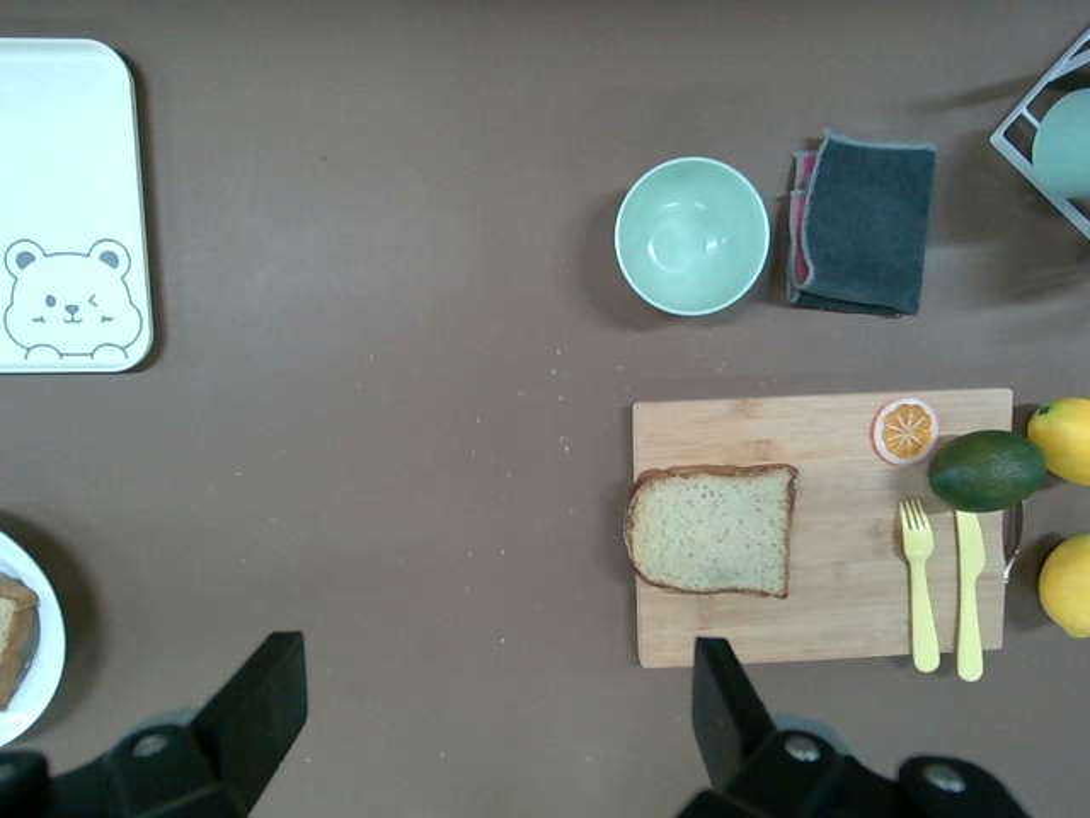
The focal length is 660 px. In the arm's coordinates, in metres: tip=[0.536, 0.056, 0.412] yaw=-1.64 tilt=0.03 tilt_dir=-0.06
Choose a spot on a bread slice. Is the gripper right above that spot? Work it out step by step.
Bread slice: pixel (705, 527)
Going straight down, the gripper lands at: (532, 440)
Offset right in the picture ≈ 0.145 m
Offset up in the picture ≈ -0.073 m
Picture right, in the arm's axes = (cos(yaw), sin(yaw)) = (cos(-1.64), sin(-1.64)) = (-0.069, -0.998)
Picture up, in the arm's axes = (-sin(yaw), cos(yaw)) = (0.998, -0.069)
Move = offset right × picture right + offset up × picture up = 0.145 × (-0.069, -0.998) + (-0.073) × (0.998, -0.069) = (-0.083, -0.140) m
Target = tip + move = (0.536, 0.056) + (-0.083, -0.140) = (0.453, -0.084) m
Distance to move = √((-0.083)² + (-0.140)²) = 0.163 m
Lined up (within 0.02 m)? 0.163 ≥ 0.02, so no
